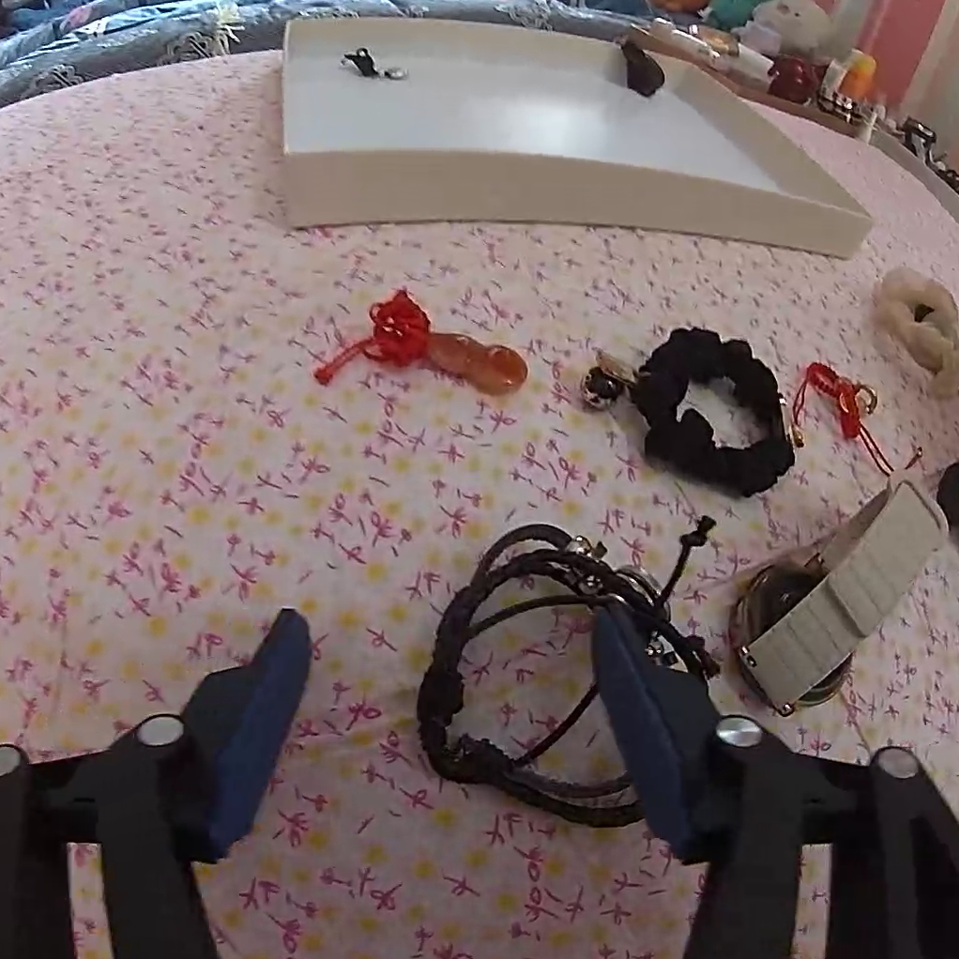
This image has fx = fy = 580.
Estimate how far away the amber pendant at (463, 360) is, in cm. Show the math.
Actual size ≈ 3.2 cm
Opposite edges: (425, 350), (526, 378)
Size in the image = sqrt((526 - 425)^2 + (378 - 350)^2) = 105 px
Distance = focal length * actual size / size in the image = 580 * 3.2 / 105 = 17.7 cm
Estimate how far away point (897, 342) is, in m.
0.242
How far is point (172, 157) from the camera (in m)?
0.240
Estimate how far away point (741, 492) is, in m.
0.164
